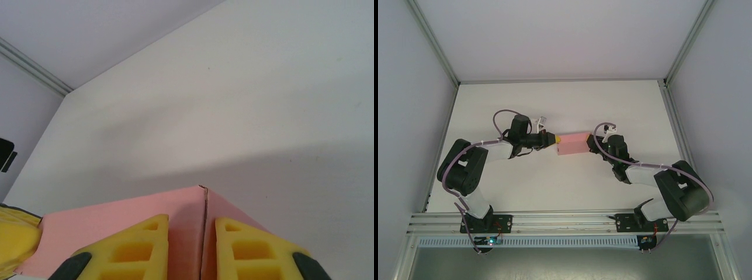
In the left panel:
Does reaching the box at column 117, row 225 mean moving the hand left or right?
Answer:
left
